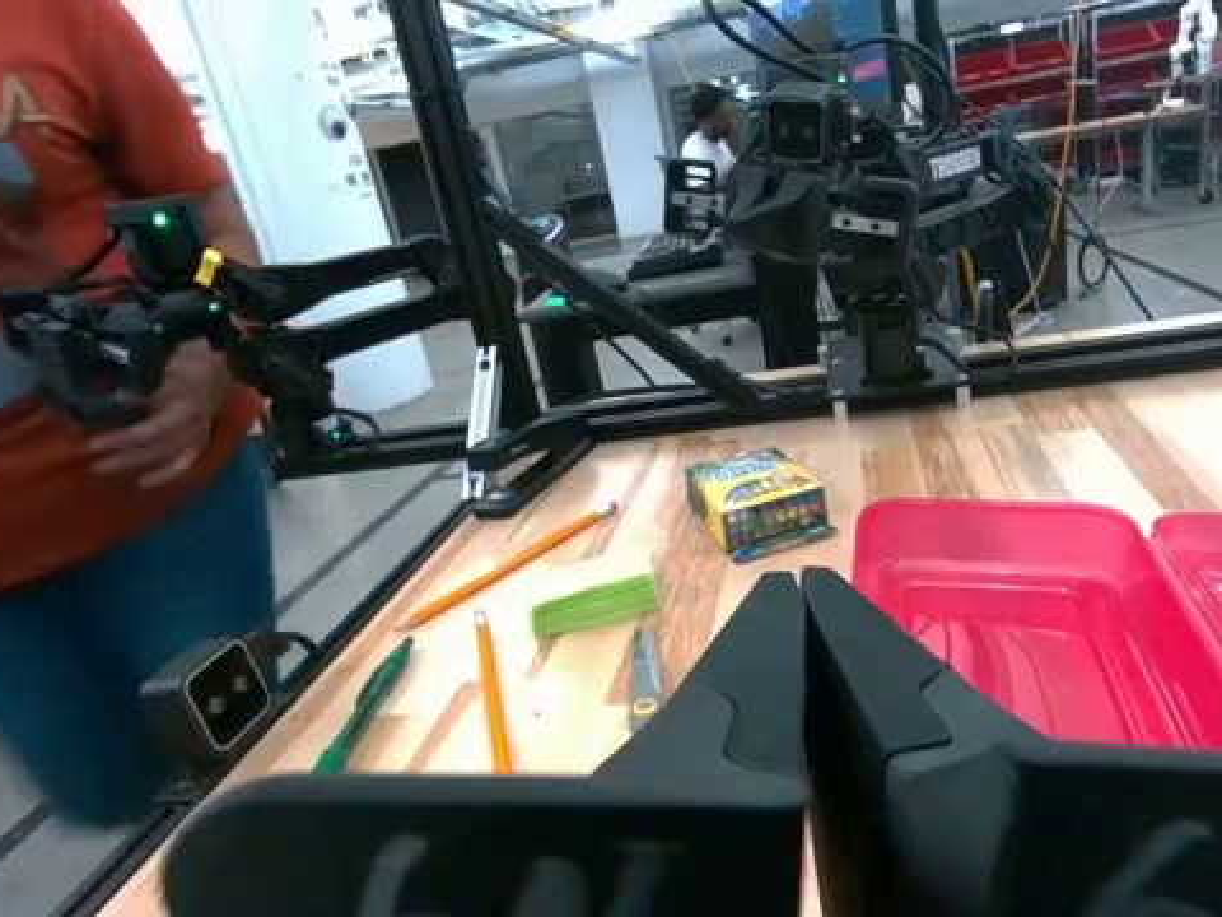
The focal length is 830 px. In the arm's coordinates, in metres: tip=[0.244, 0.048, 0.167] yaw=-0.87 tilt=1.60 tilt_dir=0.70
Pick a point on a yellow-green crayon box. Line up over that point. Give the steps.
Yellow-green crayon box: pixel (754, 492)
Spot straight below the gripper: below the picture
Offset right in the picture ≈ -0.006 m
Offset up in the picture ≈ 0.392 m
Picture right, in the arm's axes = (cos(yaw), sin(yaw)) = (cos(-0.87), sin(-0.87)) = (0.645, -0.764)
Picture up, in the arm's axes = (-sin(yaw), cos(yaw)) = (0.764, 0.645)
Move = offset right * picture right + offset up * picture up = -0.006 * (0.645, -0.764) + 0.392 * (0.764, 0.645) = (0.296, 0.257) m
New position = tip + move = (0.244, 0.048) + (0.296, 0.257) = (0.540, 0.305) m
Length of the move = sqrt(0.296^2 + 0.257^2) = 0.392 m
Lined up before the move (within 0.02 m)? 0.392 >= 0.02, so no
